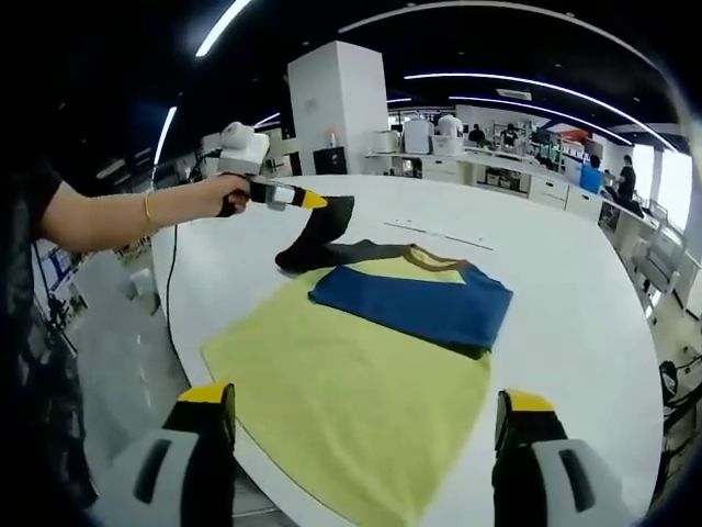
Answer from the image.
Q: From where this photo was taken, how far away is the surface at x=386, y=275?
A: about 41.0 centimeters
Q: What distance is the surface at x=416, y=94 from the camera at?
A: about 489.5 centimeters
Q: Estimate the camera's range to the surface at x=388, y=455.
A: about 17.5 centimeters
Q: What's the distance from my viewpoint to the surface at x=308, y=380?
A: about 25.4 centimeters
